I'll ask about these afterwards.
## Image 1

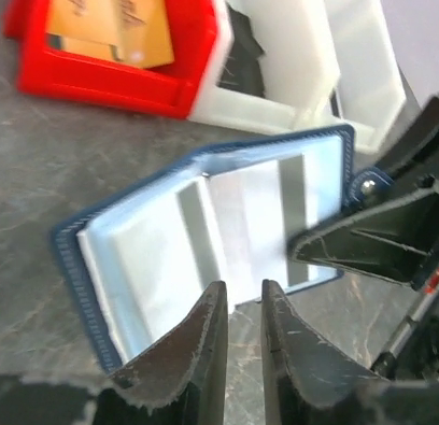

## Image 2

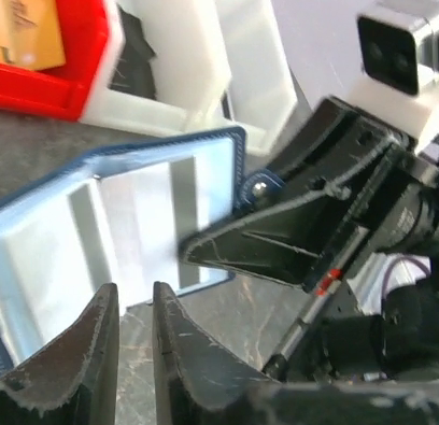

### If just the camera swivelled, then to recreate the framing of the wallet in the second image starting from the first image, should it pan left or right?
right

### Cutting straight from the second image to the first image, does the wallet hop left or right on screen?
right

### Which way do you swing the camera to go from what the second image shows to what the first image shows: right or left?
left

